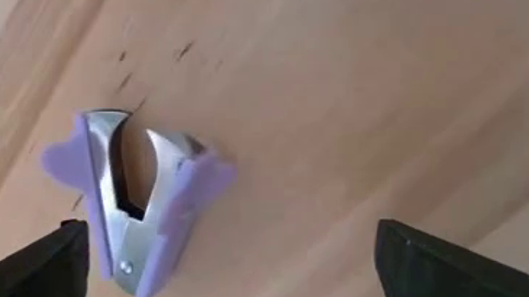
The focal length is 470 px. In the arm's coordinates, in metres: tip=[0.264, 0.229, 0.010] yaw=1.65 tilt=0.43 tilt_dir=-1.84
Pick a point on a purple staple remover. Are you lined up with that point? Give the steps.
Purple staple remover: at (138, 236)
Going straight down, the gripper lands at: (262, 219)
Offset right in the image ≈ -0.031 m
Offset up in the image ≈ -0.005 m
Image right, in the arm's axes = (cos(yaw), sin(yaw)) = (cos(1.65), sin(1.65)) = (-0.079, 0.997)
Image up, in the arm's axes = (-sin(yaw), cos(yaw)) = (-0.997, -0.079)
Move = offset right × image right + offset up × image up = -0.031 × (-0.079, 0.997) + (-0.005) × (-0.997, -0.079) = (0.007, -0.031) m
Target = tip + move = (0.264, 0.229) + (0.007, -0.031) = (0.271, 0.198) m
Distance to move = √(0.007² + (-0.031)²) = 0.032 m
Lined up (within 0.02 m)? 0.032 ≥ 0.02, so no
